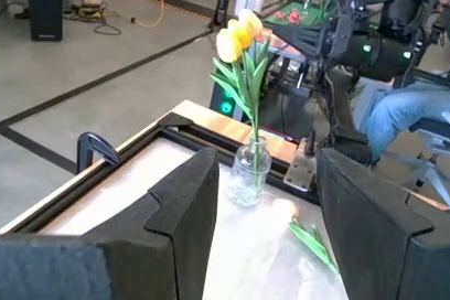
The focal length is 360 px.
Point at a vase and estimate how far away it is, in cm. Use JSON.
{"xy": [248, 177], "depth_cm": 62.9}
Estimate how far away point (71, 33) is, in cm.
337.9
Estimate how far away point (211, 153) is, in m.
0.100
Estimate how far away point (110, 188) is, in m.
0.611
